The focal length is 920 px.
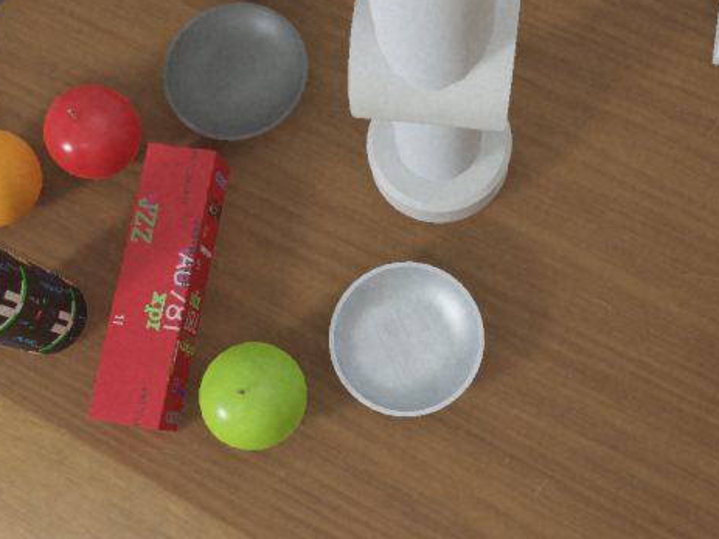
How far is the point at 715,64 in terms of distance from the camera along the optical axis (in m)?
0.62

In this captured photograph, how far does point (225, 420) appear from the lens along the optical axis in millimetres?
546

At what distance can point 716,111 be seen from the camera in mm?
612

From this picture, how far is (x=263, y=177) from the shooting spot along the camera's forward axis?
0.63m

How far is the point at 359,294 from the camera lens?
59.4 cm

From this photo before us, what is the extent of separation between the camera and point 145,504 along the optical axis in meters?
1.35

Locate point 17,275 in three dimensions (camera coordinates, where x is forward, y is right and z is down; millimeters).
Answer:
(525, -192, 3)

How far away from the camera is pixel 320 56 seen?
0.65 metres

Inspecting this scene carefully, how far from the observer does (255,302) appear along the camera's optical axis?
0.62m

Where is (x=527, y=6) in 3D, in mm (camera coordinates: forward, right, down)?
(640, 117, -183)

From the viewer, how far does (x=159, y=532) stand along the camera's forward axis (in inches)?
52.91
